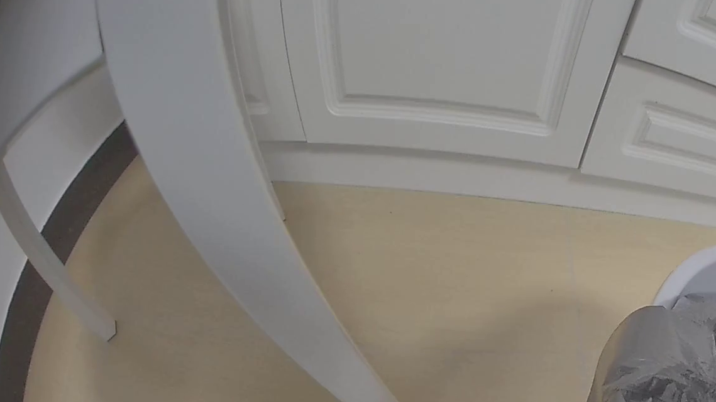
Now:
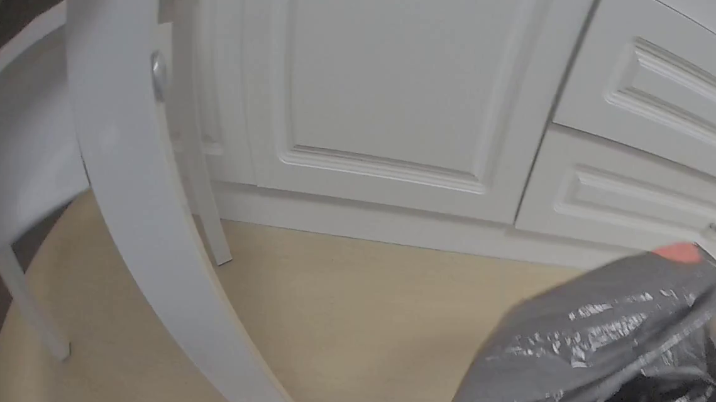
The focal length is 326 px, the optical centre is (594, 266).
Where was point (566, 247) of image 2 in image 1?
[632, 193]
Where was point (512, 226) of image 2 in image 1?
[577, 170]
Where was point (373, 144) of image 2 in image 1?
[429, 88]
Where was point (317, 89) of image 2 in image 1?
[366, 33]
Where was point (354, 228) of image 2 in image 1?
[411, 180]
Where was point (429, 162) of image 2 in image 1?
[489, 103]
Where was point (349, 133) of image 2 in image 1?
[402, 77]
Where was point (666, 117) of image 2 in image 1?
out of view
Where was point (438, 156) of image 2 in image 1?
[499, 97]
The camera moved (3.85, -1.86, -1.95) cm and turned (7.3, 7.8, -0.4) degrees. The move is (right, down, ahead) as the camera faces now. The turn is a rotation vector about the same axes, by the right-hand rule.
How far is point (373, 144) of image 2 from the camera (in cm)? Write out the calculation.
Match in image 1: (429, 88)
Lens distortion: too large to triangulate
Estimated depth ≈ 35.2 cm
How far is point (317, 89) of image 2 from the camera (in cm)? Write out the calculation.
Match in image 1: (366, 33)
Lens distortion: too large to triangulate
Estimated depth ≈ 28.1 cm
